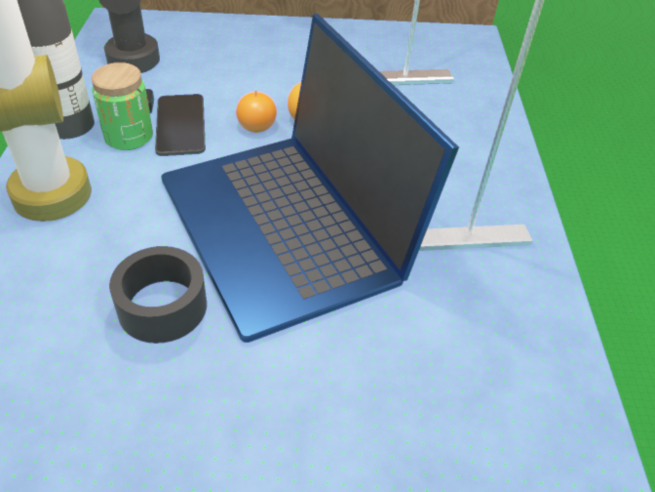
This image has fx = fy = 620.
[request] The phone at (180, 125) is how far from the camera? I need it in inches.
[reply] 37.0 inches
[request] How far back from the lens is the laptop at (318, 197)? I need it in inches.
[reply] 33.0 inches
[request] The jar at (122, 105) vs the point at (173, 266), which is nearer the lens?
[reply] The point at (173, 266)
